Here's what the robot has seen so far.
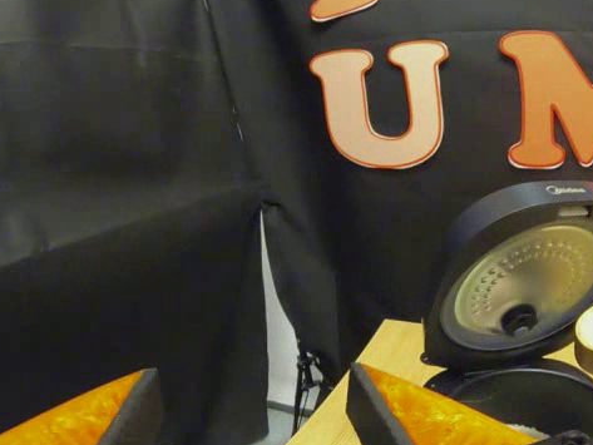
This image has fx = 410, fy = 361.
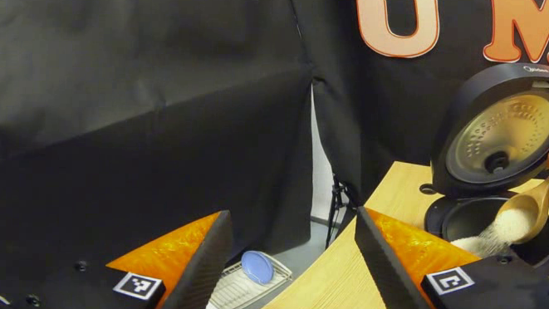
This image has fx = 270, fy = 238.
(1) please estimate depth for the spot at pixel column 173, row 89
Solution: 576 millimetres
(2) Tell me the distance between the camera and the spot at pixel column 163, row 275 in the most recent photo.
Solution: 88 millimetres
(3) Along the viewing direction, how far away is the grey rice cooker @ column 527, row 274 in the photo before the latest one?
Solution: 359 millimetres
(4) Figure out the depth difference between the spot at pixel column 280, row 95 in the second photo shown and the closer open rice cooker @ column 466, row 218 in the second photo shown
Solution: 541 millimetres
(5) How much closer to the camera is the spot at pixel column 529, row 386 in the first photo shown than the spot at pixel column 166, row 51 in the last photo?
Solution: 163 millimetres
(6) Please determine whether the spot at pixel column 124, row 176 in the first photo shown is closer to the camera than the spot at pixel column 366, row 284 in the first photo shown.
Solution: yes
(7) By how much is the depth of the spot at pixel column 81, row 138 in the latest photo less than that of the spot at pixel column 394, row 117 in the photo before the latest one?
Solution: 429 millimetres
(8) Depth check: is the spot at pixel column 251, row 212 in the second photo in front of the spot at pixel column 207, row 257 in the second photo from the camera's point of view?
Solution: no
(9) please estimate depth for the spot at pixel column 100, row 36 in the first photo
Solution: 666 millimetres
